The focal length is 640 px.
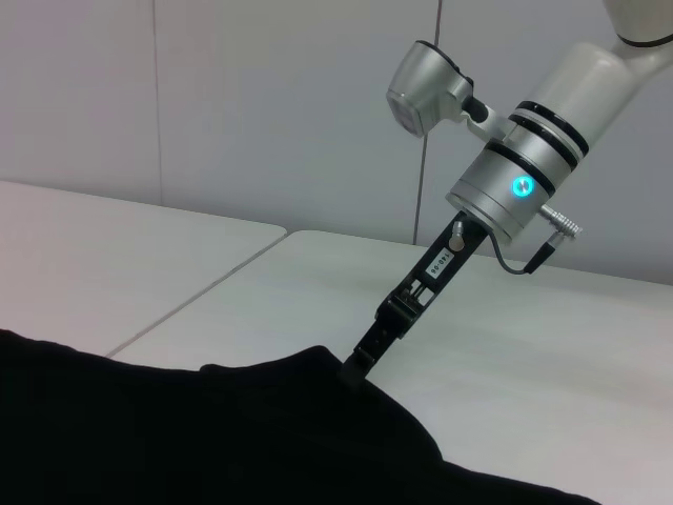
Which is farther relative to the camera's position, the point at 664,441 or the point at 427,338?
the point at 427,338

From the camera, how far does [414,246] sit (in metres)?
0.82

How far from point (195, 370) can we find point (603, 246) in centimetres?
54.6

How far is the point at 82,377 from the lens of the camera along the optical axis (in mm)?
470

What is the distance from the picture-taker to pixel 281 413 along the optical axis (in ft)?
1.40

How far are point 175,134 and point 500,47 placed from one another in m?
0.45

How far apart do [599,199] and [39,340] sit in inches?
24.88

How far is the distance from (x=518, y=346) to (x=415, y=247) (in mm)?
274

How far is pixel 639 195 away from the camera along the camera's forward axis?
2.518 ft

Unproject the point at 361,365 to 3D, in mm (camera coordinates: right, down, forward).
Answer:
(22, 77, 451)

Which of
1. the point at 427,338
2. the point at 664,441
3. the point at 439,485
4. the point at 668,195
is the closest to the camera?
the point at 439,485

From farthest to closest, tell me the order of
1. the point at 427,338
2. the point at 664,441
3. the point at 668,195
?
the point at 668,195, the point at 427,338, the point at 664,441

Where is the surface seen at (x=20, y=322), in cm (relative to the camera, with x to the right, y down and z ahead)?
(-26.3, 5.7, 55.2)

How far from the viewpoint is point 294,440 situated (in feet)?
1.31

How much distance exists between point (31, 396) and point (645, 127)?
68.7cm

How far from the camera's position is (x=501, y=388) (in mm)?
500

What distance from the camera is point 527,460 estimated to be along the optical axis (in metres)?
0.42

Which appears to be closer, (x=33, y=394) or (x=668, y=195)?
(x=33, y=394)

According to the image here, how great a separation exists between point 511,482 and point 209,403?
199mm

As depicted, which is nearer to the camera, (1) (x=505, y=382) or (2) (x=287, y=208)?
(1) (x=505, y=382)

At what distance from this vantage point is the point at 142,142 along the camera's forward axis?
916 mm

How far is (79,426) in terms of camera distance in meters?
0.41

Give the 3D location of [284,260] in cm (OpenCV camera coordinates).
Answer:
(-5.2, 0.5, 74.5)
